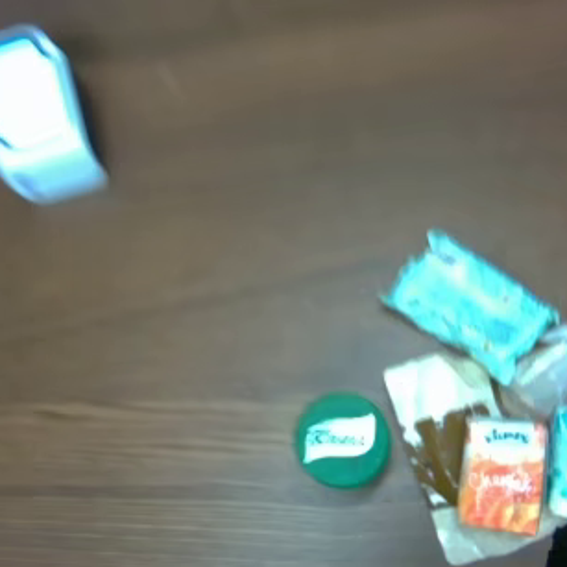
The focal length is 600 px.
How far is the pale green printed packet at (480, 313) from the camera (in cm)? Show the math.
Physical size: about 11.7 cm
Endpoints: (407, 264), (530, 346)
Size in pixels = sqrt((530 - 407)^2 + (346 - 264)^2) = 148 px
Distance from the camera = focal length * physical size / size in pixels = 600 * 11.7 / 148 = 47.4 cm
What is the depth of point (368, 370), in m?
0.498
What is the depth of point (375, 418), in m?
0.406
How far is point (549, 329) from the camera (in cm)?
47.1
